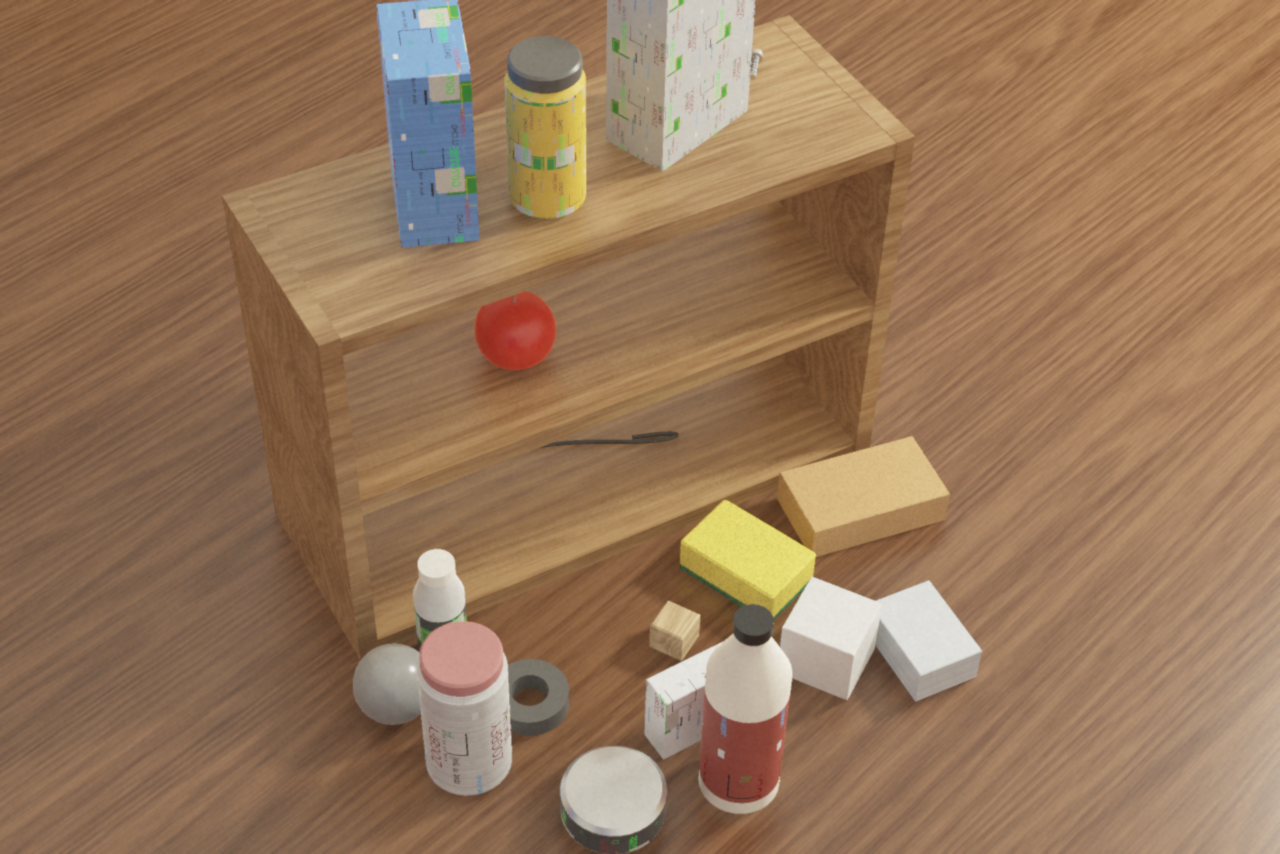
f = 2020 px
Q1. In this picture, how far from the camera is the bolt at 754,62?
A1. ~5.6 ft

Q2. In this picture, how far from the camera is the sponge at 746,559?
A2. ~5.8 ft

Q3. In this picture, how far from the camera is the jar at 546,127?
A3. ~4.9 ft

